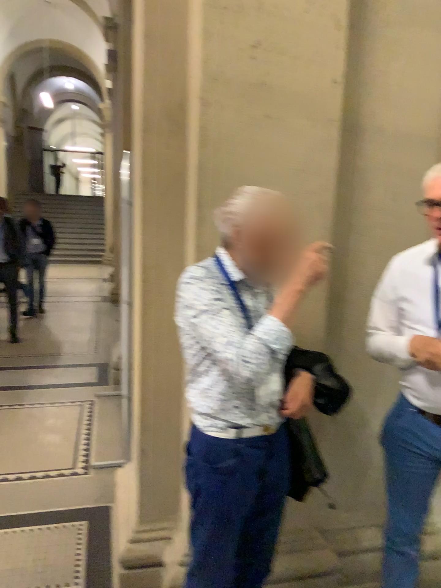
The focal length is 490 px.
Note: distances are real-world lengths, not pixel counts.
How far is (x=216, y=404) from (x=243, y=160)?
0.88 m

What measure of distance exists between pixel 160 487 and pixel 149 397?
388 mm

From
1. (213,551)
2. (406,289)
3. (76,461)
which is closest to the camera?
(213,551)

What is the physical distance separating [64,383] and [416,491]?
139 inches

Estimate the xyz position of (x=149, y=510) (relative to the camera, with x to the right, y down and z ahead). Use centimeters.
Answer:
(-31, 92, 207)

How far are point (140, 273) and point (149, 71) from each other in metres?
0.77

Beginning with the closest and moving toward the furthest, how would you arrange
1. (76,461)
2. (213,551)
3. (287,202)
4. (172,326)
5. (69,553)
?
(213,551), (287,202), (172,326), (69,553), (76,461)

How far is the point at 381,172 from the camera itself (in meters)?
1.99

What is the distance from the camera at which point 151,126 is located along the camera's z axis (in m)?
1.84

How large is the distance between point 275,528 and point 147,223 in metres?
1.21

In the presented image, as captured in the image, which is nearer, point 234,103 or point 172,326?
point 234,103

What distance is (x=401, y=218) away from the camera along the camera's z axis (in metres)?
2.03

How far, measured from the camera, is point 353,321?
81.2 inches

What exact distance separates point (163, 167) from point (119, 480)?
5.17ft

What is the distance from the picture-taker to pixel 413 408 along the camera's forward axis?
1.58 metres

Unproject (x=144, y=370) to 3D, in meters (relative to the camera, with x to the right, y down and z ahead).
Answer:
(-0.32, 0.32, 2.04)

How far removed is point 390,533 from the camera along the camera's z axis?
1720 mm

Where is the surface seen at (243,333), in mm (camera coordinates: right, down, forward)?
(60, 112, 1338)

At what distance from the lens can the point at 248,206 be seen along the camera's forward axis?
1.34 m

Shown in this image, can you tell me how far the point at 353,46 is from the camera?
1876 mm

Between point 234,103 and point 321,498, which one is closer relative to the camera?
point 234,103

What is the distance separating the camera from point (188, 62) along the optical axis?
173 centimetres

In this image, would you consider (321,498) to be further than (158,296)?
Yes
